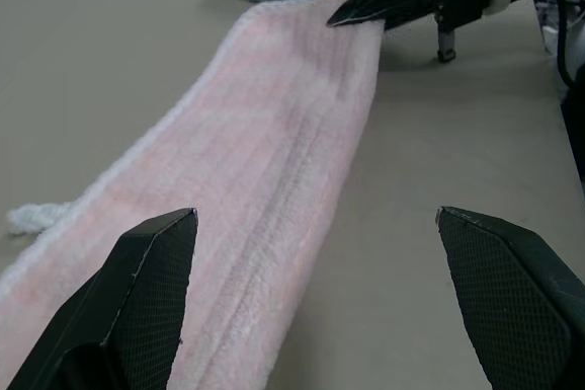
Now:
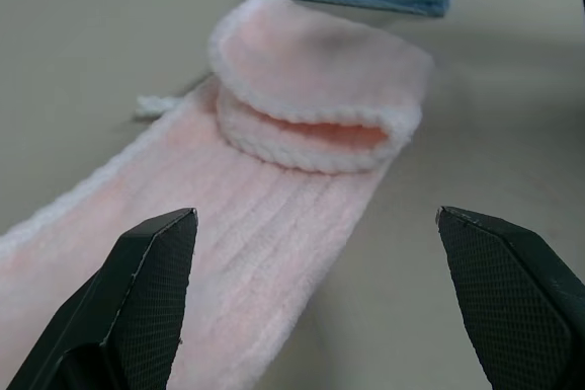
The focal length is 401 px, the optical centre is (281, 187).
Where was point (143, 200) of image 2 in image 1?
hidden
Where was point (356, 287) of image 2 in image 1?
[342, 280]
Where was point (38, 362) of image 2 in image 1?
on the gripper
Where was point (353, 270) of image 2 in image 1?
[338, 265]
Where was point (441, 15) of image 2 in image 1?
hidden
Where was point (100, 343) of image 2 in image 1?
on the gripper
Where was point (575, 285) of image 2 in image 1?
on the gripper
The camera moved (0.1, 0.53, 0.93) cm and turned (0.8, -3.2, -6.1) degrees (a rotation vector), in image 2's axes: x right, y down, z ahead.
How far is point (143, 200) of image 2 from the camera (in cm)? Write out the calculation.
Same point in image 1: hidden, so can't triangulate
Depth by eye ~ 17.9 cm
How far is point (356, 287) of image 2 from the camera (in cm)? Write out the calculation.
Same point in image 1: (342, 280)
Lens distortion: small
Corrected for the turn = (342, 280) rotated by (-0.8, 3.2, 6.1) degrees = (355, 294)
Parallax in y = 294 - 287 = 7 px, too small to triangulate
Depth by eye ~ 15.4 cm
